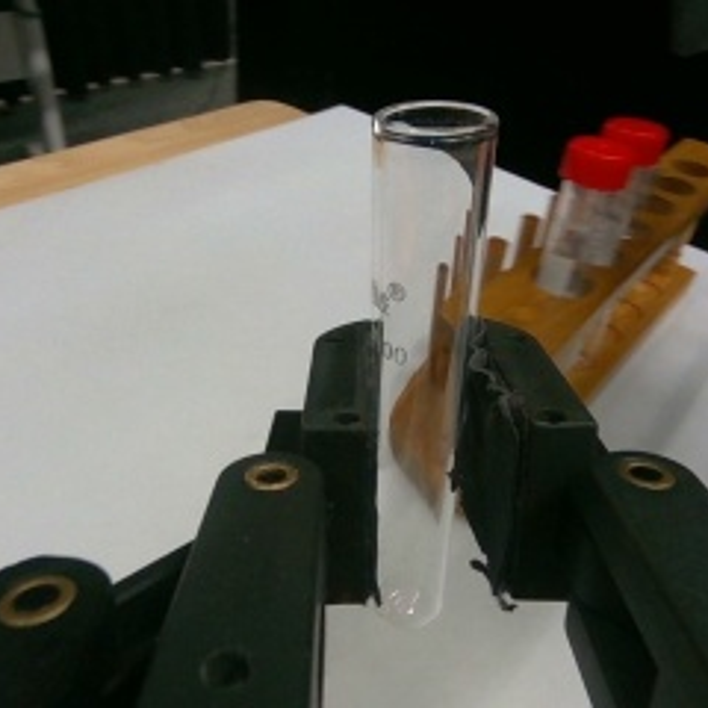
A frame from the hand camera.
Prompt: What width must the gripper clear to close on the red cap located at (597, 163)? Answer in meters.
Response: 0.020 m

